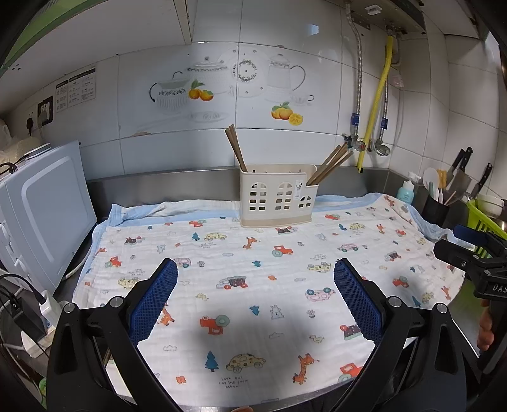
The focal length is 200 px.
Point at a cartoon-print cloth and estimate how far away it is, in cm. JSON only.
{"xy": [256, 322], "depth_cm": 25.6}
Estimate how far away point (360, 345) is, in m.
0.205
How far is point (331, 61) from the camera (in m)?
0.452
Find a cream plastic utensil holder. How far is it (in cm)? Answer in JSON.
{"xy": [275, 195], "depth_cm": 44.8}
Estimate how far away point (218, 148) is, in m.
0.513
